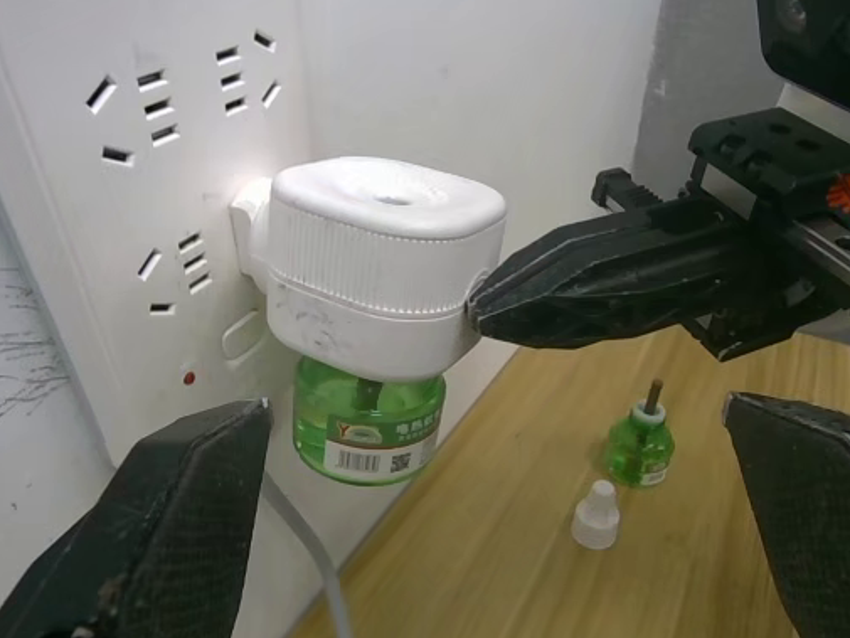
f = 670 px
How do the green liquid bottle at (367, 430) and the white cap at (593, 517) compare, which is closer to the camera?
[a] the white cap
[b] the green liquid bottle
b
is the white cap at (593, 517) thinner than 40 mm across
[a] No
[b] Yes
b
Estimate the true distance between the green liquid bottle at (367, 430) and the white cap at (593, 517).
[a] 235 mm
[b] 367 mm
a
